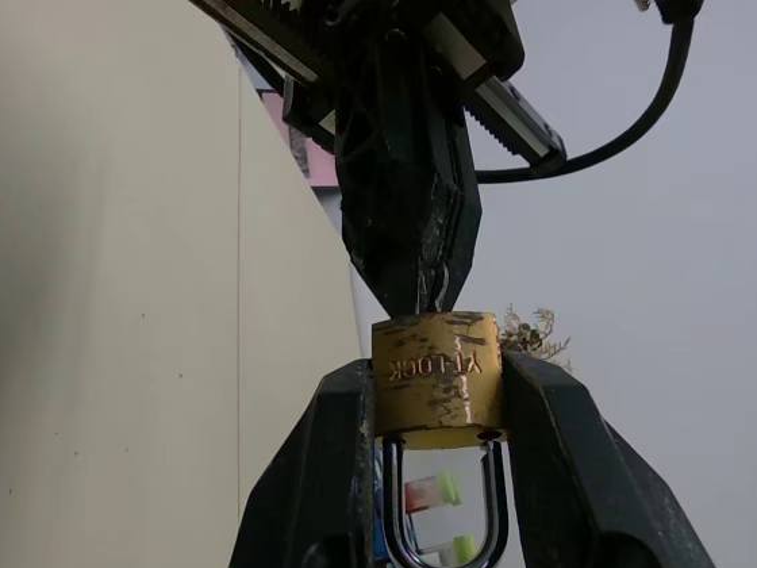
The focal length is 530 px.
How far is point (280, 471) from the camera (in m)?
0.070
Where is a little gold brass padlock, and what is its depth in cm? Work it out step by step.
Position in the image: (437, 361)
Edges: (375, 383), (500, 378)
Apparent size = √((500 − 375)² + (383 − 378)²) = 125 px
Actual size ≈ 2.2 cm
Depth = focal length × actual size ÷ apparent size = 530 × 2.2 ÷ 125 = 9.3 cm
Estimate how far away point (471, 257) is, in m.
0.122
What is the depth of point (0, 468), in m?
0.203
